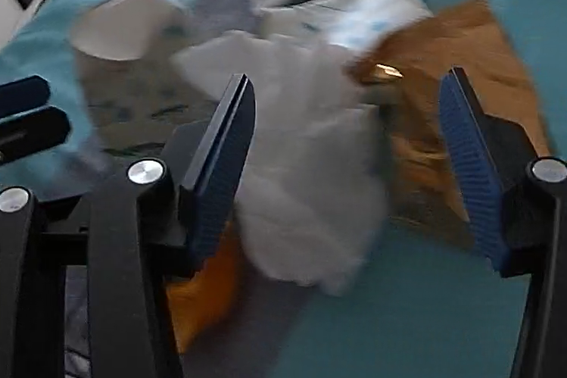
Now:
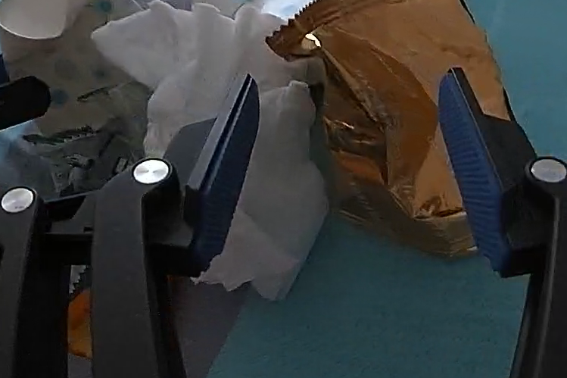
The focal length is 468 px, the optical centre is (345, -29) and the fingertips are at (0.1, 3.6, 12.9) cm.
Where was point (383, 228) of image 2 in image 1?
[439, 231]
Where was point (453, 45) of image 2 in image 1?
[499, 75]
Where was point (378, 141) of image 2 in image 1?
[440, 152]
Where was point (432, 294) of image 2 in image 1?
[475, 289]
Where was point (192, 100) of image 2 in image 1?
[276, 122]
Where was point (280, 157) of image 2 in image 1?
[348, 169]
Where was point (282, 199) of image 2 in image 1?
[348, 206]
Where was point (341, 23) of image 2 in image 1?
[406, 55]
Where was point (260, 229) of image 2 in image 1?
[328, 232]
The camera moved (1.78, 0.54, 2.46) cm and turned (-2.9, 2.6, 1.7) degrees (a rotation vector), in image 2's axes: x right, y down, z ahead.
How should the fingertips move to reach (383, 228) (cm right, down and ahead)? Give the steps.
Match in image 1: (439, 231)
Lens distortion: too large to triangulate
Depth by eye ≈ 13.4 cm
Right of the camera ≈ 1.2 cm
Down from the camera ≈ 8.2 cm
Offset = (right, down, depth) − fingertips = (1.2, 8.2, 13.4) − (0.1, 3.6, 12.9) = (1.1, 4.6, 0.5) cm
Is that point where the fingertips would close? no
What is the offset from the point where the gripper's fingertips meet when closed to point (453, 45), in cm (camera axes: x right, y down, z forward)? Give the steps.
Match in image 1: (499, 75)
Lens distortion: too large to triangulate
Depth by eye ≈ 15.7 cm
Right of the camera = (x − centre x) × depth / focal length = (453 − 345) × 15.7 / 468 = 3.6 cm
Down from the camera = (y − centre y) × depth / focal length = (45 − (-29)) × 15.7 / 468 = 2.5 cm
Offset = (right, down, depth) − fingertips = (3.6, 2.5, 15.7) − (0.1, 3.6, 12.9) = (3.5, -1.1, 2.8) cm
Is that point where the fingertips would close? no
